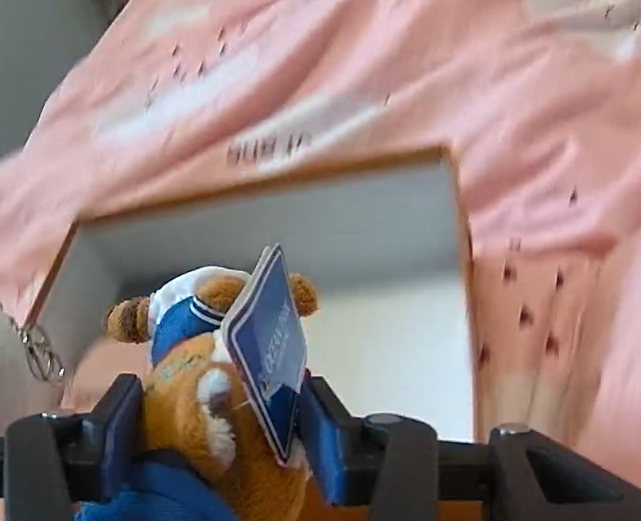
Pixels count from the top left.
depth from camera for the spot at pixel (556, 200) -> Estimated at 44.7 cm.
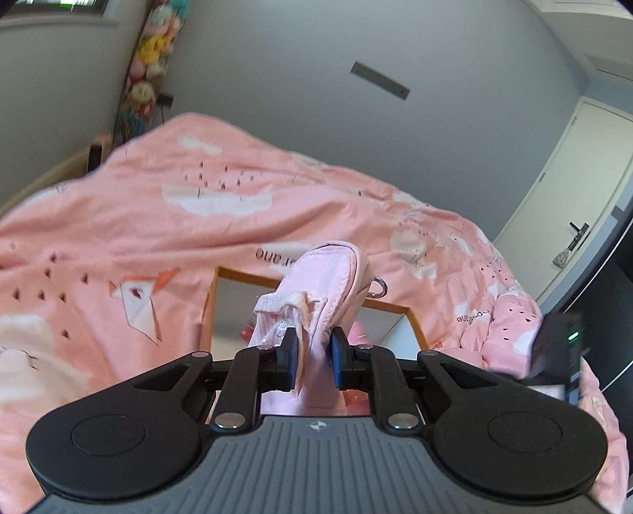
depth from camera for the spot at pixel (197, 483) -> Estimated at 4.0 cm.
